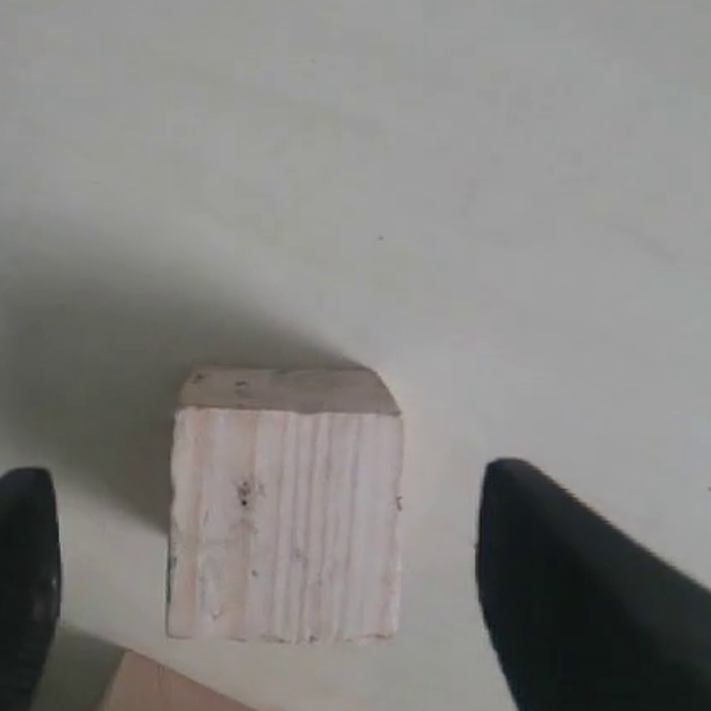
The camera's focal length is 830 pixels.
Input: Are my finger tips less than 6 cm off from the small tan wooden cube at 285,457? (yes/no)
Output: yes
